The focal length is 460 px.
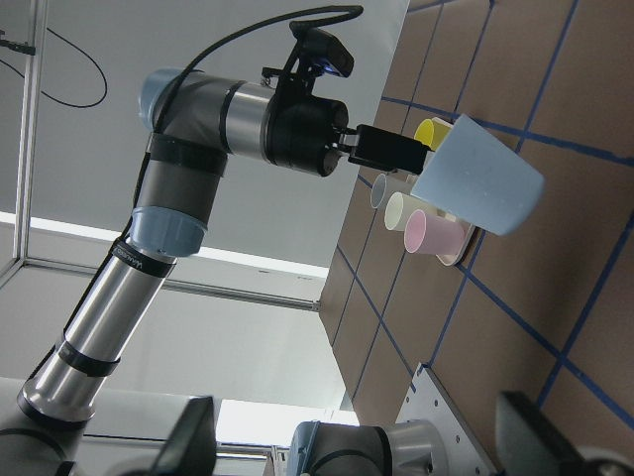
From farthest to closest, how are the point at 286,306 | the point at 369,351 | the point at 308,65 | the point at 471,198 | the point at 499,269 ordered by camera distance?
1. the point at 286,306
2. the point at 369,351
3. the point at 499,269
4. the point at 308,65
5. the point at 471,198

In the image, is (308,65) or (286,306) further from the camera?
(286,306)

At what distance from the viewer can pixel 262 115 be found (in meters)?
0.410

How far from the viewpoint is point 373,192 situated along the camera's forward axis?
1.019 m

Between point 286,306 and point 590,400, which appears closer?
point 590,400

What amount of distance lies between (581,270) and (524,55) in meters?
0.377

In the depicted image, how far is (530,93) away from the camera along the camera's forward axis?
2.290 feet

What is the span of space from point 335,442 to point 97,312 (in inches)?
15.36

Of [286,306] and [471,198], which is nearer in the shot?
[471,198]

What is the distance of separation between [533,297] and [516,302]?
34 millimetres

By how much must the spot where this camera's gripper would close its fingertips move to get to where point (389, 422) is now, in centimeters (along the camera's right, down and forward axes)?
(13.2, 31.8, 77.6)

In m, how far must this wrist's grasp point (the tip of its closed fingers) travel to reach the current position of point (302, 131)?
0.274

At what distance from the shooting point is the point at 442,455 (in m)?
0.716

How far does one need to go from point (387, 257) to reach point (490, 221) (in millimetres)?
721

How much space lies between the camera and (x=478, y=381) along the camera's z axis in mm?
692

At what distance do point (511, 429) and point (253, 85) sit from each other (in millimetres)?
384

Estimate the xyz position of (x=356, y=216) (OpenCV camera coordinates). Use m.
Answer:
(0.110, -0.064, 1.369)

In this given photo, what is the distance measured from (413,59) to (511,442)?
3.859ft

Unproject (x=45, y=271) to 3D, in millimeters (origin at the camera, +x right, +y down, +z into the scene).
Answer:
(-846, 102, 1420)

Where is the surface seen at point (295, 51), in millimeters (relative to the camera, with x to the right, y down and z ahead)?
(-21, -166, 409)

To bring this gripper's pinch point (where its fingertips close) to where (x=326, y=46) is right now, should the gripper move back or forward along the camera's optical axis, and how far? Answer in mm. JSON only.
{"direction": "forward", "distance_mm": 231}

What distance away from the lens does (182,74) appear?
0.457 metres

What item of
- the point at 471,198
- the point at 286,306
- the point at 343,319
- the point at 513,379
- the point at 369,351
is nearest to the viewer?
the point at 471,198

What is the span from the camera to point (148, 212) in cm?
45.8

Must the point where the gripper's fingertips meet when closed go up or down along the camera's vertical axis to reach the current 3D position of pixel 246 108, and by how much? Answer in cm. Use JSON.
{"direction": "up", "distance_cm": 17.5}

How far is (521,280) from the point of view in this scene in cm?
64.2

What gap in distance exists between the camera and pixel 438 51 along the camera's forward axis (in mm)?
1036
